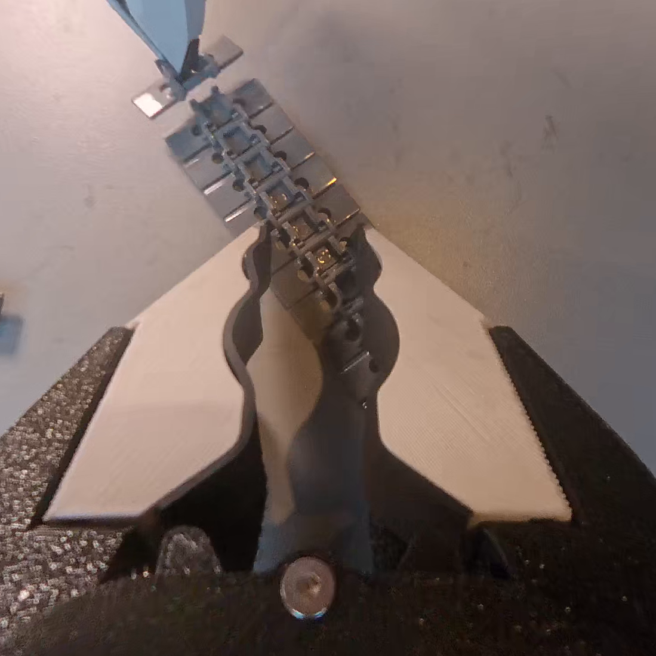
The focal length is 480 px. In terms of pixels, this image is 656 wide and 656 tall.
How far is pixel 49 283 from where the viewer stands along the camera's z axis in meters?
0.15

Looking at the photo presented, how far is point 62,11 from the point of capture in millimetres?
159

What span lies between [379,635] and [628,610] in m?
0.03

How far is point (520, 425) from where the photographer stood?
3.06 inches

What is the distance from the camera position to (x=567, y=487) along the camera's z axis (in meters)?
0.07

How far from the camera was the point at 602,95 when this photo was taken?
6.43 inches

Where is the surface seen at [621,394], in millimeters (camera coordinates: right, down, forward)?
(91, 19, 154)

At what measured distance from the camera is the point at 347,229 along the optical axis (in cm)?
15.5

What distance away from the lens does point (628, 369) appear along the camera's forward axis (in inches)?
6.11

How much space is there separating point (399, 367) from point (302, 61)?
0.13 meters

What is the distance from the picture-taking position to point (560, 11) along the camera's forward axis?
0.17 meters

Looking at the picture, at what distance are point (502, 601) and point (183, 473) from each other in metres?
0.04

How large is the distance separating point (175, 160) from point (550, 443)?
13.9cm

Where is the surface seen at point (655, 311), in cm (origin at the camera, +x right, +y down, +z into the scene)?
(10.5, -0.7, 15.7)

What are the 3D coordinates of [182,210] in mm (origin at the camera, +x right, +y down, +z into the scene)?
(-48, -40, 155)

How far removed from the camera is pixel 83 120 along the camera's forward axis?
0.16 m
